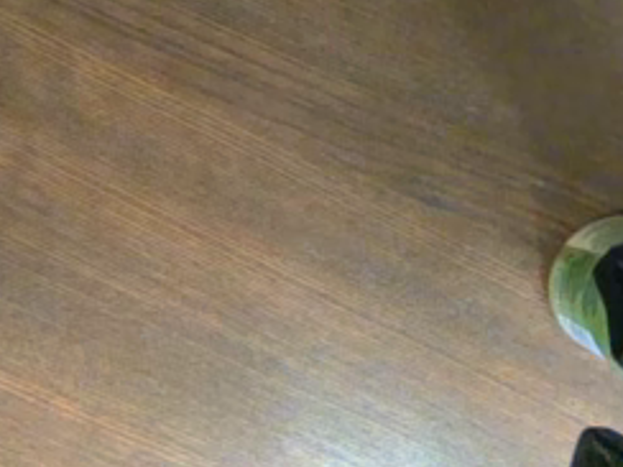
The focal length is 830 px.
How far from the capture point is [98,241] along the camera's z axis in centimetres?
38.7

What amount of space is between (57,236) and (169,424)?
109 millimetres

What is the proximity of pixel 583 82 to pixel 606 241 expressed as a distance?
0.07 meters

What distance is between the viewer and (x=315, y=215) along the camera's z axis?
0.40m

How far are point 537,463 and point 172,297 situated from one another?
7.83 inches

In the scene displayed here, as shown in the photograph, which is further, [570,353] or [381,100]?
[570,353]

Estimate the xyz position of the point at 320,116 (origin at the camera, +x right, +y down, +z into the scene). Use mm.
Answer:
(3, -55, 394)

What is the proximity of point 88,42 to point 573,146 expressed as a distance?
0.765 ft

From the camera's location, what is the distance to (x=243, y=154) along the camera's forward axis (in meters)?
0.39

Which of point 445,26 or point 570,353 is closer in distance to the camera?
point 445,26

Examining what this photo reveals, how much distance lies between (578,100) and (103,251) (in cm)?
23.4

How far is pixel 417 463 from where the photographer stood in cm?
43.1

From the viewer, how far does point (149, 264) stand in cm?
39.3

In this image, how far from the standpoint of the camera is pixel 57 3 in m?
0.36

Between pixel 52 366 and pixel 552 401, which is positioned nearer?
pixel 52 366

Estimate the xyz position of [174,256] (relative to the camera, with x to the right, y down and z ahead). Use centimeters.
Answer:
(-6.6, 1.1, 39.4)

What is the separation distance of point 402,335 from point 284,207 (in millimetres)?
85

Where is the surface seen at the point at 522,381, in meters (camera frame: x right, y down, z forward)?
(0.099, 0.071, 0.431)

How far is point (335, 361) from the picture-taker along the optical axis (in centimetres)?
41.5

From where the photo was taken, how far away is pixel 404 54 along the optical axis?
0.40 metres

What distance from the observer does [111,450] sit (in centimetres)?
40.6
